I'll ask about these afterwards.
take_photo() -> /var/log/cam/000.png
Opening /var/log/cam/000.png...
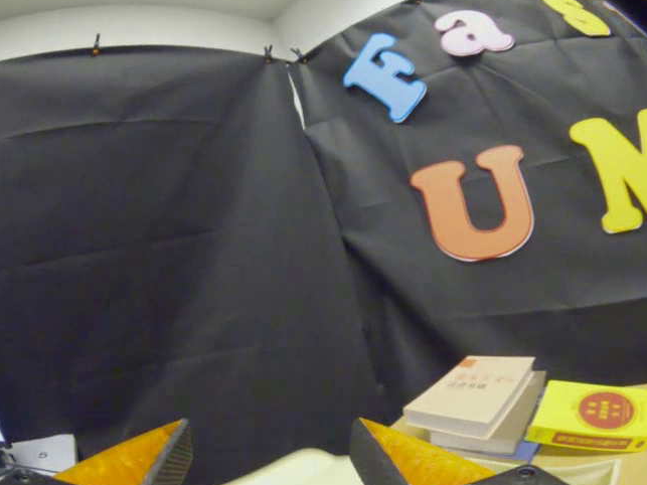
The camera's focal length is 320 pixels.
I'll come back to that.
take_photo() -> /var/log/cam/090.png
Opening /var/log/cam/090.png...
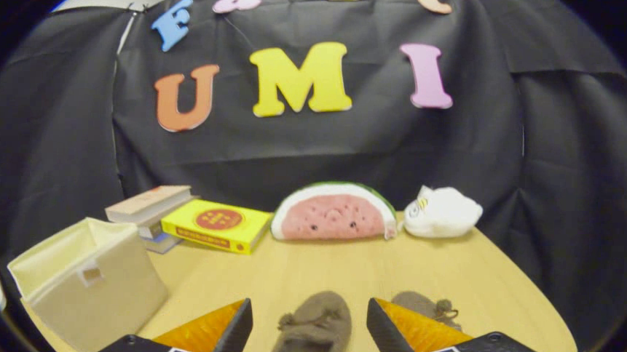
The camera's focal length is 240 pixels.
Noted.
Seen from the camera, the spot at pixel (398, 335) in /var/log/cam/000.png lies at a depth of 98.0 centimeters.
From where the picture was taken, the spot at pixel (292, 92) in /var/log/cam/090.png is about 79.3 centimeters away.
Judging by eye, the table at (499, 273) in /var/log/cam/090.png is 33.1 centimeters from the camera.
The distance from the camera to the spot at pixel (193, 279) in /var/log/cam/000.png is 80.0 centimeters.
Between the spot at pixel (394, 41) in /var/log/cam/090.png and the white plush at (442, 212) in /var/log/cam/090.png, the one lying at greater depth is the spot at pixel (394, 41) in /var/log/cam/090.png.
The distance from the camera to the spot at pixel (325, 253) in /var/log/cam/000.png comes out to 102.0 centimeters.
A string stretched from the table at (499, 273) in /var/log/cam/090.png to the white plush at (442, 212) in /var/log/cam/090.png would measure 22.1 centimeters.
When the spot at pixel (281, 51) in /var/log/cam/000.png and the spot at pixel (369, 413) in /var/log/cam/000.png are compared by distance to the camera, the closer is the spot at pixel (369, 413) in /var/log/cam/000.png.
